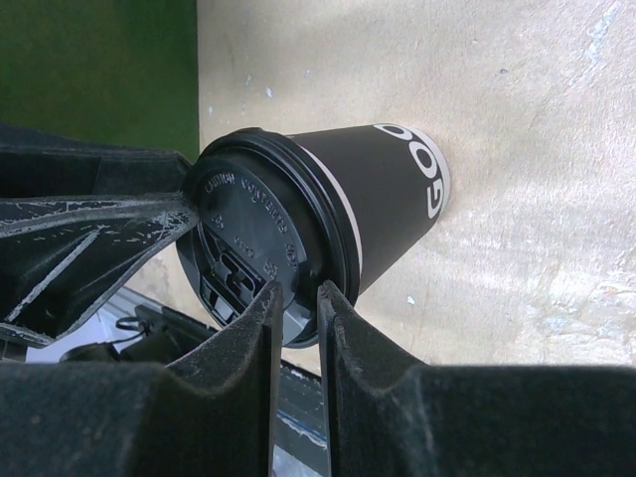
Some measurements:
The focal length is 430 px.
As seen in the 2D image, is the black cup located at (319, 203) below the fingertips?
no
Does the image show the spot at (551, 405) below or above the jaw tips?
below
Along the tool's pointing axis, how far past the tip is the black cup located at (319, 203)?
0.018 m
